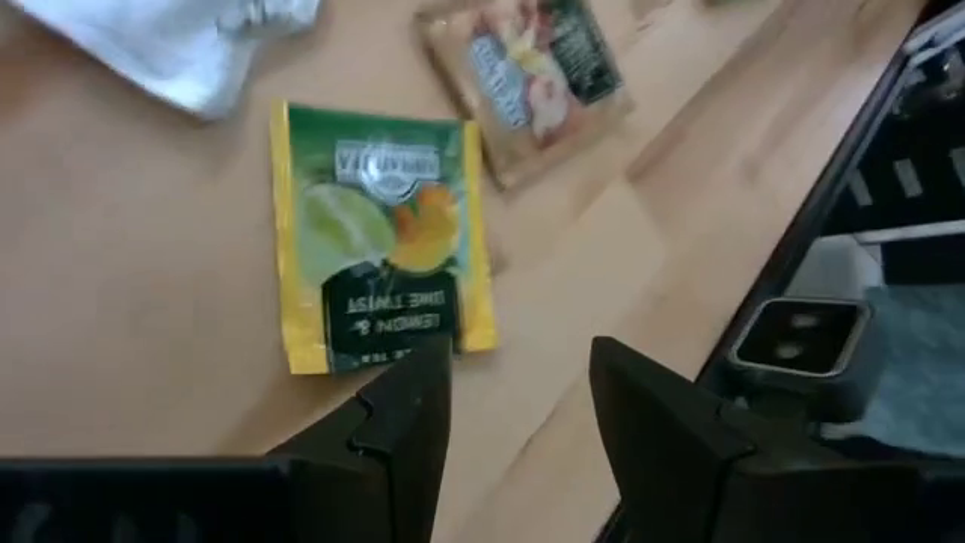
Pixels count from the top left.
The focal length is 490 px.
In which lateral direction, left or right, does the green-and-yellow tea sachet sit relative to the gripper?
left
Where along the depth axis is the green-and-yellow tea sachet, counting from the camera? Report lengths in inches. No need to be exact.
6 inches
